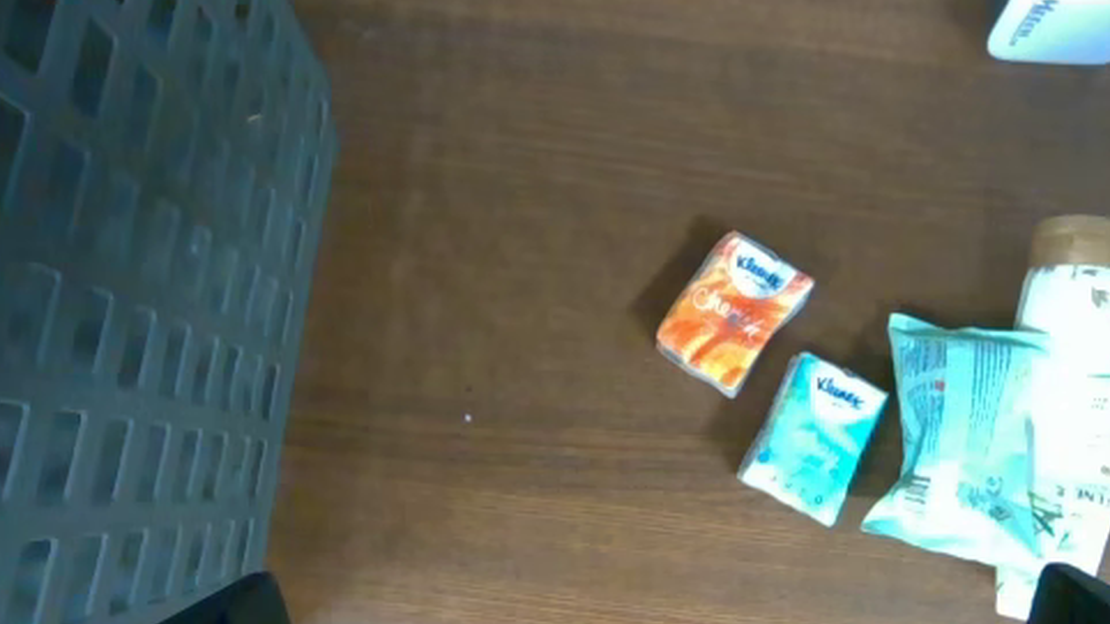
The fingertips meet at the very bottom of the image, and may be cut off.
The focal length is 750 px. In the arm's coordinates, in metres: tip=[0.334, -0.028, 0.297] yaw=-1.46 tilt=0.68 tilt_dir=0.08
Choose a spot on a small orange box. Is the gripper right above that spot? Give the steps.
Small orange box: at (742, 298)
Going straight down, the gripper lands at: (647, 540)
Error right in the picture ≈ 0.048 m
Error up in the picture ≈ 0.125 m
Picture right, in the arm's axes = (cos(yaw), sin(yaw)) = (cos(-1.46), sin(-1.46)) = (0.111, -0.994)
Picture up, in the arm's axes = (-sin(yaw), cos(yaw)) = (0.994, 0.111)
Move = error right × picture right + error up × picture up = 0.048 × (0.111, -0.994) + 0.125 × (0.994, 0.111) = (0.130, -0.034) m
Target = tip + move = (0.334, -0.028) + (0.130, -0.034) = (0.464, -0.062) m
Distance to move = √(0.130² + (-0.034)²) = 0.134 m
Lined up (within 0.02 m)? 0.134 ≥ 0.02, so no
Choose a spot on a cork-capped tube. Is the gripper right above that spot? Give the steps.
Cork-capped tube: at (1074, 240)
Going straight down, the gripper lands at: (647, 540)
Error right in the picture ≈ 0.220 m
Error up in the picture ≈ 0.155 m
Picture right, in the arm's axes = (cos(yaw), sin(yaw)) = (cos(-1.46), sin(-1.46)) = (0.111, -0.994)
Picture up, in the arm's axes = (-sin(yaw), cos(yaw)) = (0.994, 0.111)
Move = error right × picture right + error up × picture up = 0.220 × (0.111, -0.994) + 0.155 × (0.994, 0.111) = (0.178, -0.201) m
Target = tip + move = (0.334, -0.028) + (0.178, -0.201) = (0.512, -0.229) m
Distance to move = √(0.178² + (-0.201)²) = 0.268 m
Lined up (within 0.02 m)? 0.268 ≥ 0.02, so no
